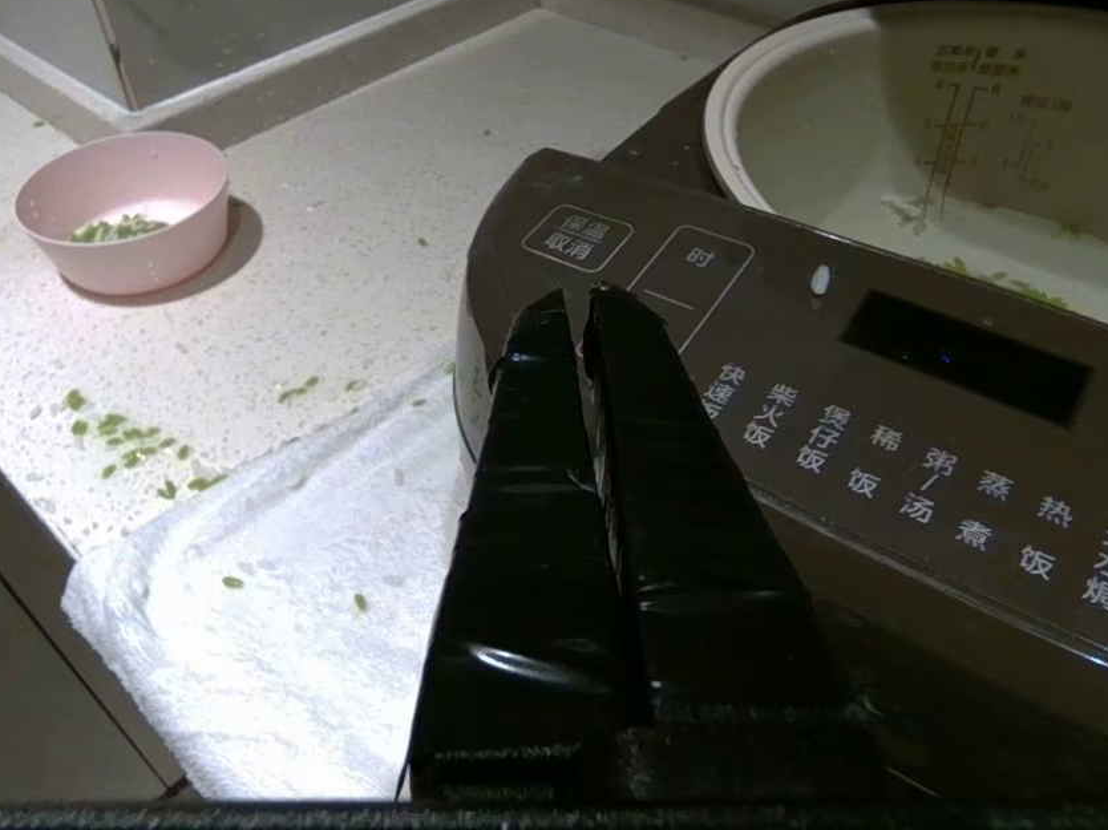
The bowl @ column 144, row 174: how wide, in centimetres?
12.0 cm
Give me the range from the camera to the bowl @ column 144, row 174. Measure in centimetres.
54.5 cm
